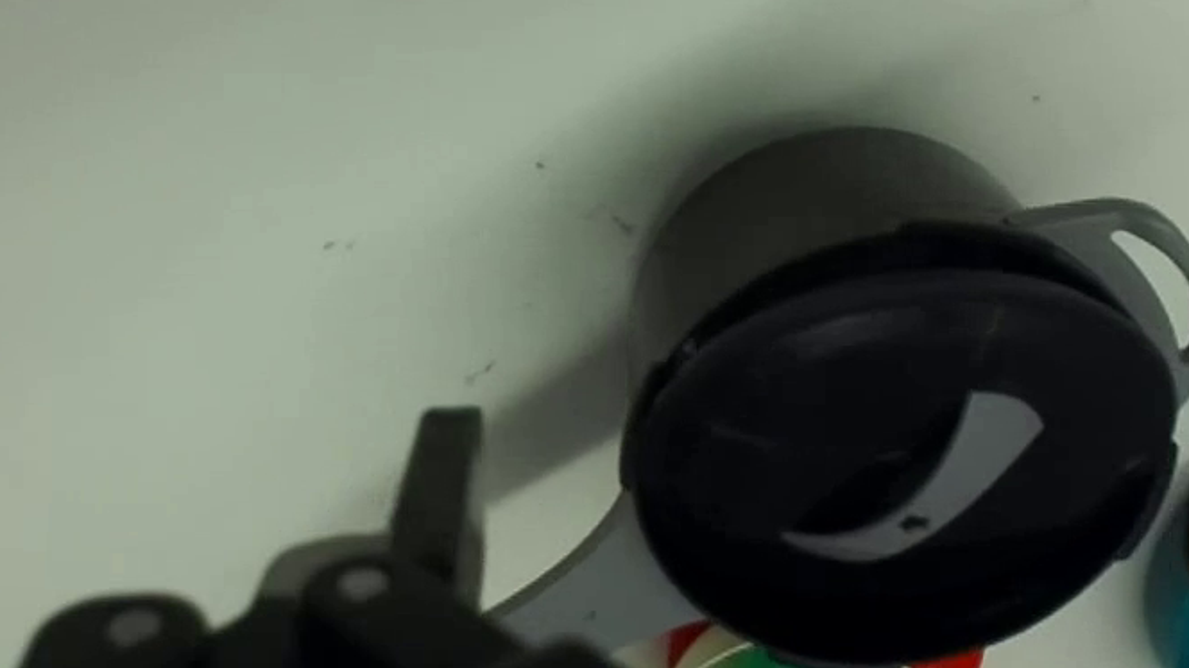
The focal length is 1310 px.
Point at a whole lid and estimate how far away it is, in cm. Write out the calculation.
Pixel: (898, 446)
Edges: (712, 615), (1090, 280)
Span in pixels = √((1090 - 712)² + (615 - 280)²) = 505 px
Real span ≈ 11.2 cm
Distance from the camera = focal length × real span / span in pixels = 1310 × 11.2 / 505 = 29.1 cm
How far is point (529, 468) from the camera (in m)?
0.379
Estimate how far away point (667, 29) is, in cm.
33.1
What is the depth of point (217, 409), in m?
0.365
